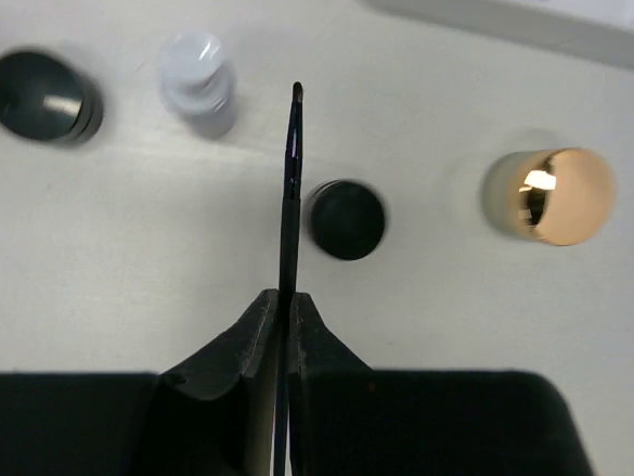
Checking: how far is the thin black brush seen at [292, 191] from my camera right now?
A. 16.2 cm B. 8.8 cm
A. 16.2 cm
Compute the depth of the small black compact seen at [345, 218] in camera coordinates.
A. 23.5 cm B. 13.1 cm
A. 23.5 cm
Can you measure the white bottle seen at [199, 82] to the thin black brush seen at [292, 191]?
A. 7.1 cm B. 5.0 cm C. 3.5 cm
B. 5.0 cm
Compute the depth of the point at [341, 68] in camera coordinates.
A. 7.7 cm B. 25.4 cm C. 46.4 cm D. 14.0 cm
B. 25.4 cm
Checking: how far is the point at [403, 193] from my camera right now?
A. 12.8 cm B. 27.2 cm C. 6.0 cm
B. 27.2 cm
